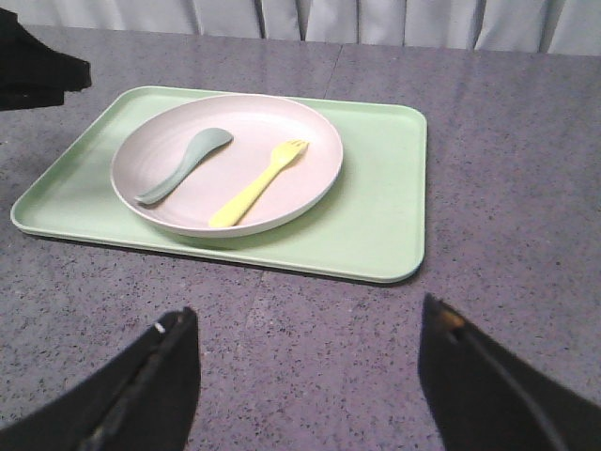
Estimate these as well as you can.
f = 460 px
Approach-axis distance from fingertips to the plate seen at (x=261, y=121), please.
approx. 436 mm
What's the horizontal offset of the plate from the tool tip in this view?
48 mm left
